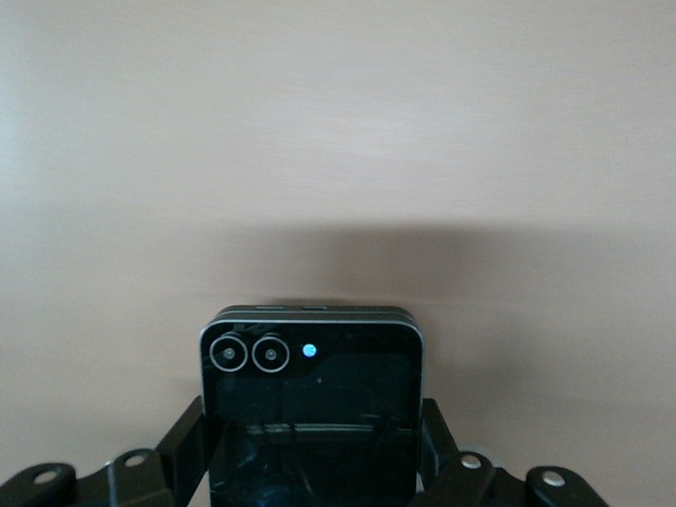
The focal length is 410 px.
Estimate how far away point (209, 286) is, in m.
0.176
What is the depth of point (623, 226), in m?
0.152
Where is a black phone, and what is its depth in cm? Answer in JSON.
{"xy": [311, 398], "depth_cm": 13.2}
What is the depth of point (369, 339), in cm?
12.8
